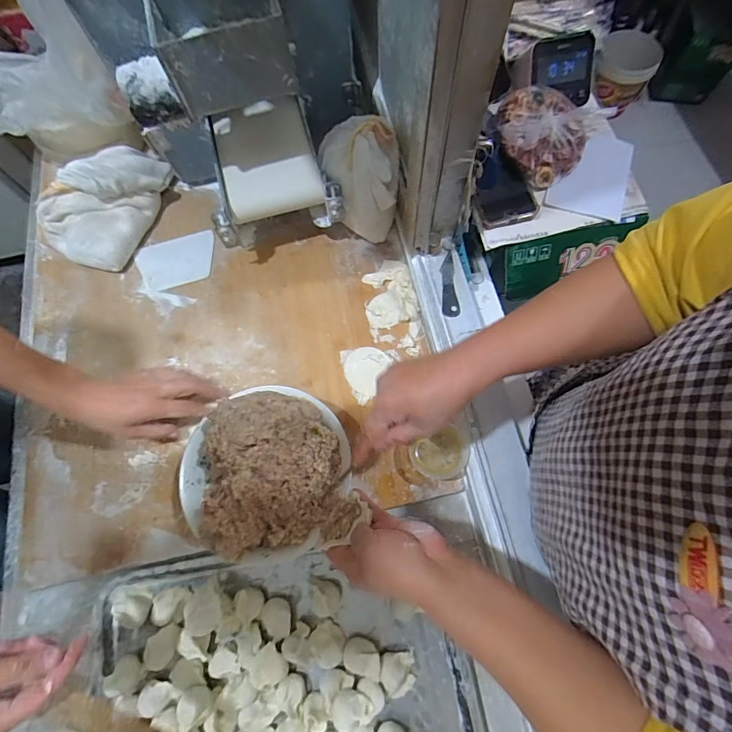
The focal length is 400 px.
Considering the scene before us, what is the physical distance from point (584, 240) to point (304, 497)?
0.53 metres

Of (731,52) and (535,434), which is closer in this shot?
(535,434)

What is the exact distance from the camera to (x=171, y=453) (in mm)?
534

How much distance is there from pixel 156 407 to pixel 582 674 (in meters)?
0.48

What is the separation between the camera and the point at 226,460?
411 millimetres

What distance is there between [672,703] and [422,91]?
47.1 cm

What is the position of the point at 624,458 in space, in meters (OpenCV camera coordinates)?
(0.176, 0.063, 0.273)

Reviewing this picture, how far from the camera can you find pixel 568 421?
1.212 ft

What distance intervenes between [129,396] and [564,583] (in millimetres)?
489

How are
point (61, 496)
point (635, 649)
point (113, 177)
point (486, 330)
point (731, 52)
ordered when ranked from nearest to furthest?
point (635, 649), point (486, 330), point (61, 496), point (113, 177), point (731, 52)

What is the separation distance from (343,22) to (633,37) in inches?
67.83

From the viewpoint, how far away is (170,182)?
2.154 feet

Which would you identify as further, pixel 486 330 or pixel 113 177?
pixel 113 177

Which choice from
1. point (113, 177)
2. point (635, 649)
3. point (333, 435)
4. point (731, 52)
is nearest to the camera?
point (635, 649)

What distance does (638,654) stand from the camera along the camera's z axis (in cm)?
24.1

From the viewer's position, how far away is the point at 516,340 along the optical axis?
346 millimetres

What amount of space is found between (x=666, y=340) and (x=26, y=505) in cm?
72.8

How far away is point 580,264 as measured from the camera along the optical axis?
610 mm

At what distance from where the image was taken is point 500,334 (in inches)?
13.96

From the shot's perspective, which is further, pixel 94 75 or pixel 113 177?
pixel 113 177

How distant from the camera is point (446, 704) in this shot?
45.2cm

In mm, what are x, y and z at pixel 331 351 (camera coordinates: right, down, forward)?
(-50, -21, 574)

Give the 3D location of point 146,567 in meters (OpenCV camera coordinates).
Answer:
(-0.271, 0.249, 0.496)
